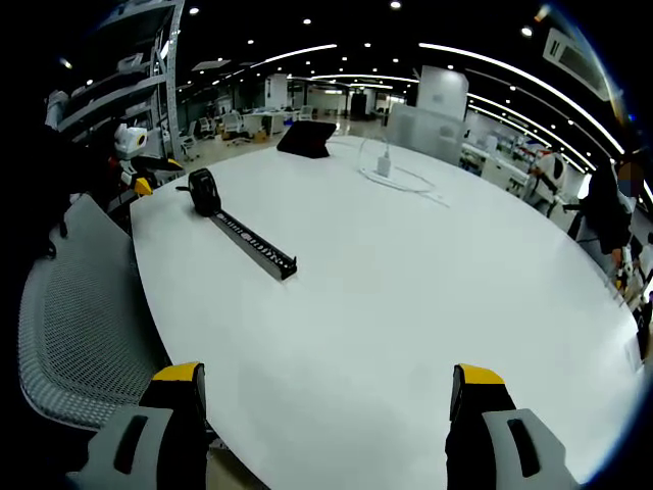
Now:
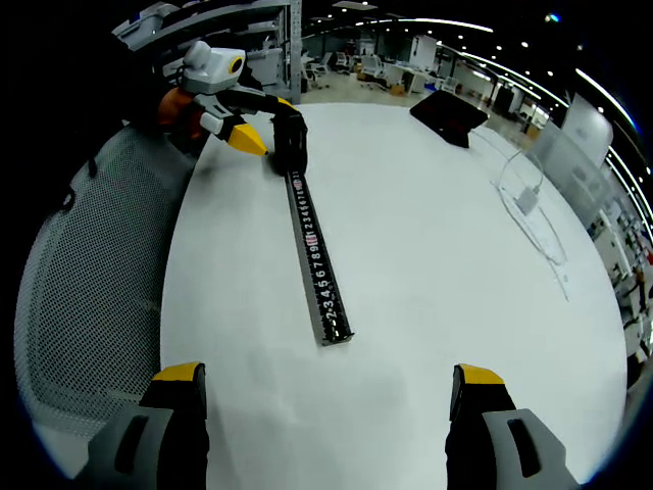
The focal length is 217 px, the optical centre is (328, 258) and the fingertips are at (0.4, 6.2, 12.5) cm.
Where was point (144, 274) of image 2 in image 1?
[120, 300]
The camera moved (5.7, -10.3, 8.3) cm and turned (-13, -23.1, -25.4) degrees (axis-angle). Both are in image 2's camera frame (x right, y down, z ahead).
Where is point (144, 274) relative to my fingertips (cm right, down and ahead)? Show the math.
Same point in image 1: (120, 300)
Lens distortion: too large to triangulate
Estimated depth ≈ 19.1 cm
Right of the camera ≈ -22.3 cm
Down from the camera ≈ 1.9 cm
Offset = (right, down, depth) - fingertips = (-22.3, 1.9, 19.1) - (0.4, 6.2, 12.5) = (-22.7, -4.3, 6.6) cm
Between the fingers? no
